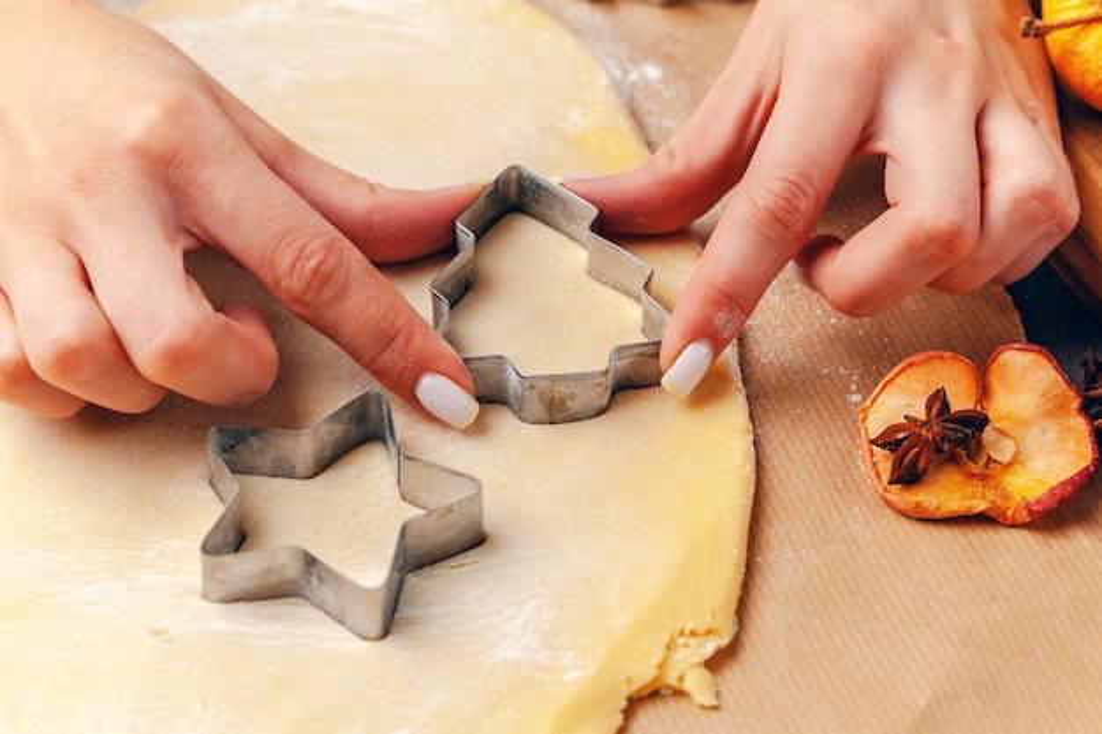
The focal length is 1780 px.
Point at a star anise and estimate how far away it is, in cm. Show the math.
Position in the image: (930, 437)
Opposite edges: (891, 463), (981, 411)
Apparent size = √((981 - 891)² + (463 - 411)²) = 104 px
Real size ≈ 2.5 cm
Depth = focal length × real size / apparent size = 1780 × 2.5 / 104 = 42.8 cm
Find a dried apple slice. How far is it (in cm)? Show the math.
Position in the image: (1004, 449)
Opposite edges: (861, 433), (1094, 439)
Apparent size = √((1094 - 861)² + (439 - 433)²) = 233 px
Real size ≈ 5.7 cm
Depth = focal length × real size / apparent size = 1780 × 5.7 / 233 = 43.5 cm
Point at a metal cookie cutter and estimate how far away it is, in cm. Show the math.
Position in the image: (298, 564)
Opposite edges: (217, 521), (481, 511)
Apparent size = √((481 - 217)² + (521 - 511)²) = 264 px
Real size ≈ 6.0 cm
Depth = focal length × real size / apparent size = 1780 × 6.0 / 264 = 40.5 cm
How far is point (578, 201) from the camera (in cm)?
47.2
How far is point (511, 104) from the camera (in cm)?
52.6
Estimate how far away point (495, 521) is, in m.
0.420
